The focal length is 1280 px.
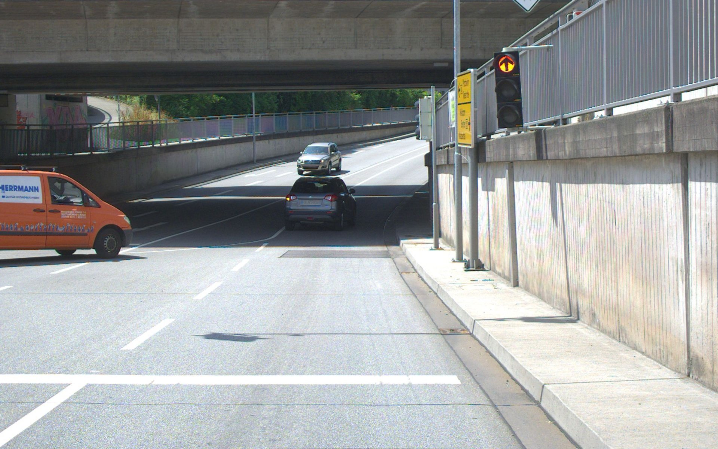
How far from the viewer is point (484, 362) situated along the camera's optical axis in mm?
11587

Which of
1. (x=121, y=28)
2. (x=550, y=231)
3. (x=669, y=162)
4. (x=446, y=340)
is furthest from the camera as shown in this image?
(x=121, y=28)

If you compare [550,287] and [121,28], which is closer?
[550,287]

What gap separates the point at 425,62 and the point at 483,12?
15.9 ft

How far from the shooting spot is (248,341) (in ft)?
42.9

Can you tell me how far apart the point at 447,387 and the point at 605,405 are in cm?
194

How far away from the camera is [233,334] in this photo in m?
13.8

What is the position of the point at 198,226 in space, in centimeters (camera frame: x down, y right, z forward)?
(20, -470, 3811)

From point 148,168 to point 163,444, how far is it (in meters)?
53.1

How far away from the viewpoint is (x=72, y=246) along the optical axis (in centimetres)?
2669

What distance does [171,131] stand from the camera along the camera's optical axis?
64.1 meters

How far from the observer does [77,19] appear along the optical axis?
35.2 metres

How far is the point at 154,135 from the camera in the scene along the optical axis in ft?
201

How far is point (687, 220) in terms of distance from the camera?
9.35 metres

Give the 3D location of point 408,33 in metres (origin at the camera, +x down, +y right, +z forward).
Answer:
(-5.29, 1.49, 36.70)

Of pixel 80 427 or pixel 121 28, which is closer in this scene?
pixel 80 427

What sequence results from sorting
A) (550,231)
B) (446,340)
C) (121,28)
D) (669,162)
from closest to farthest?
1. (669,162)
2. (446,340)
3. (550,231)
4. (121,28)

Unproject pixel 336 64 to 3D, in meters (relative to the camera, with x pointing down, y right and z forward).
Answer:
(-4.98, -0.66, 41.24)

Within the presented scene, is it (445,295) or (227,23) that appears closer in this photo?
(445,295)

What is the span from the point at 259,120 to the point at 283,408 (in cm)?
7067

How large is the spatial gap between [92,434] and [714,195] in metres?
4.42

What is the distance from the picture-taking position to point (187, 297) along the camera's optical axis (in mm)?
18229

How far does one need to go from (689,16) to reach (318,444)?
427 centimetres
